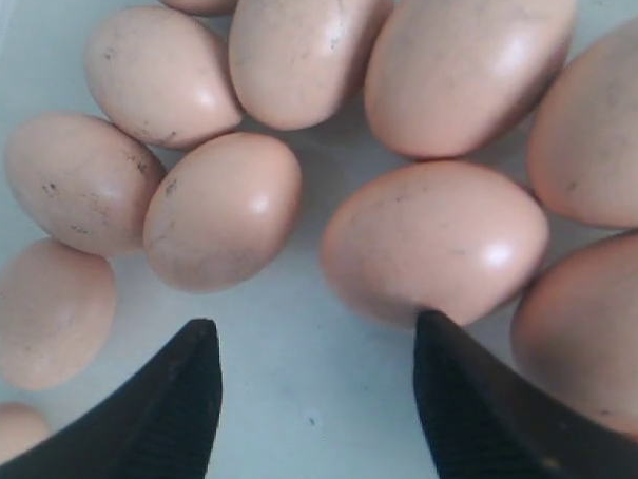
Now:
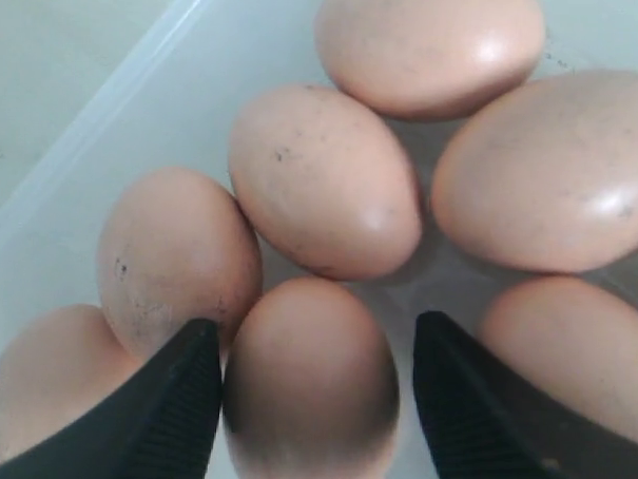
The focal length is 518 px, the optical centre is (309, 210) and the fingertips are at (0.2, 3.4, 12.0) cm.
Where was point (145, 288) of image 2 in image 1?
[74, 201]
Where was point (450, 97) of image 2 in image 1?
out of view
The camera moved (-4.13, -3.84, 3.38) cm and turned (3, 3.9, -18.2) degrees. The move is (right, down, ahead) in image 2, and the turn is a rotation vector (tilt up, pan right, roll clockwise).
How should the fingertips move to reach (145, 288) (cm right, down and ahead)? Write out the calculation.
In image 1: (74, 201)
Lens distortion: small
Without the rotation = (74, 201) rotated by (-3, -3.9, 18.2) degrees = (42, 147)
Disparity in y = 147 - 288 = -141 px
Pixels from centre = 147 - 210 = -63 px
Depth = (focal length * move down - pixels from centre * move ahead) / disparity = (518 * (-3.84) - (-63) * 3.38) / (-141) = (-1989.12 - (-212.94)) / (-141) = -1776.18 / (-141) = 12.6 cm
Right of the camera = (x - centre x) * depth / focal length = (145 - 309) * 12.6 / 518 = -4.0 cm
Down from the camera = (y - centre y) * depth / focal length = (288 - 210) * 12.6 / 518 = 1.9 cm
From the fingertips = (right, down, depth) - fingertips = (-4.0, 1.9, 12.6) - (0.2, 3.4, 12.0) = (-4.2, -1.5, 0.6) cm
If I closed now, would that point be between the fingertips? maybe
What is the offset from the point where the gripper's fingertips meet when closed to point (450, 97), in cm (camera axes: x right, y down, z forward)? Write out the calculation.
In image 1: out of view, so can't triangulate
Depth ≈ 12.1 cm
Right of the camera = (x - centre x) * depth / focal length = (450 - 309) * 12.1 / 518 = 3.3 cm
Down from the camera = (y - centre y) * depth / focal length = (97 - 210) * 12.1 / 518 = -2.6 cm
From the fingertips = (right, down, depth) - fingertips = (3.3, -2.6, 12.1) - (0.2, 3.4, 12.0) = (3.1, -6.0, 0.1) cm
If I closed now, would that point be between the fingertips? no
